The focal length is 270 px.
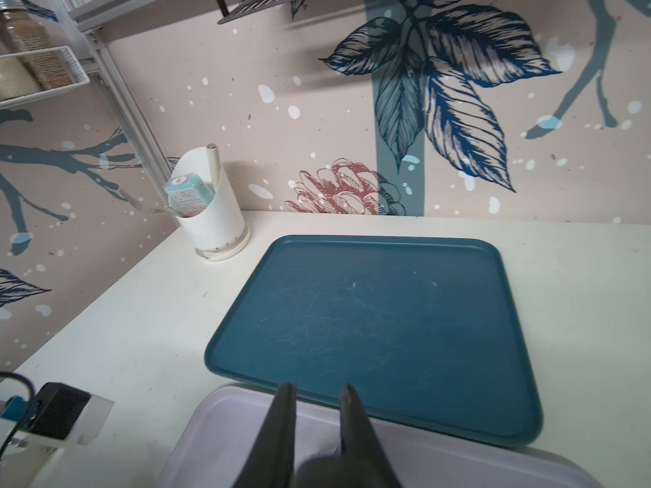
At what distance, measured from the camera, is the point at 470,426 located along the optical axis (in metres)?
0.262

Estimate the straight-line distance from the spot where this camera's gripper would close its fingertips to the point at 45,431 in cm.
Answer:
23.4

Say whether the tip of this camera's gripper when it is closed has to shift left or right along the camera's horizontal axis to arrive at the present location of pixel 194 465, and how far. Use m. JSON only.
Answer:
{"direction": "left", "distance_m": 0.132}

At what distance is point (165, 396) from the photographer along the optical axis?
343 millimetres

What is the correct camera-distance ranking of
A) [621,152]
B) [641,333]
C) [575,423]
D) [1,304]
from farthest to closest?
[1,304] → [621,152] → [641,333] → [575,423]

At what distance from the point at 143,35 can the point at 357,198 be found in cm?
51.1

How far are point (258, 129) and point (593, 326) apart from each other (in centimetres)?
58.3

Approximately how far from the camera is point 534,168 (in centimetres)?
44.1

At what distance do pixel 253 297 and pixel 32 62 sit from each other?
1.577 ft

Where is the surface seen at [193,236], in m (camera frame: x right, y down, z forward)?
(-0.251, -0.013, 0.510)

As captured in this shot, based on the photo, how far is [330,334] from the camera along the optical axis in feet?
1.188

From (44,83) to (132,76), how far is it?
0.184 m

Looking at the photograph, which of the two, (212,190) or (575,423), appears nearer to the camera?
(575,423)

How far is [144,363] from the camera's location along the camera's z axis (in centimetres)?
38.7

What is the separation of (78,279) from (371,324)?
2.007 ft

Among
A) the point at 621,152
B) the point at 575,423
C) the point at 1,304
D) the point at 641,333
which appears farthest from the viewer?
the point at 1,304

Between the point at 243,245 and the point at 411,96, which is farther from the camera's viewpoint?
the point at 243,245

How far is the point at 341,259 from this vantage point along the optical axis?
46.9 cm

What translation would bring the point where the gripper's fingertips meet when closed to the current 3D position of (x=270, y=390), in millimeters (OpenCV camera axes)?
(-63, 114, 231)

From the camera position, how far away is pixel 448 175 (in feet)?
1.600

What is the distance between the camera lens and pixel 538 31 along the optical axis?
1.170 feet

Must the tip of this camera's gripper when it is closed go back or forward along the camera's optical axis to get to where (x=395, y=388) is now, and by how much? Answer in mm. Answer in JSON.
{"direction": "forward", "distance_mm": 203}

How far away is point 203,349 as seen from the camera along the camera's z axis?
38.8cm

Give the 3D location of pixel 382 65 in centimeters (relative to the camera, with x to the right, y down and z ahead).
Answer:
(8.8, -26.0, 43.0)

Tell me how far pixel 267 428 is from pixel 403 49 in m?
0.480

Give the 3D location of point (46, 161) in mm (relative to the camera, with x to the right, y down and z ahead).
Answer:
(-529, -145, 497)

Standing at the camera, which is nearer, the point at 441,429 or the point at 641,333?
the point at 441,429
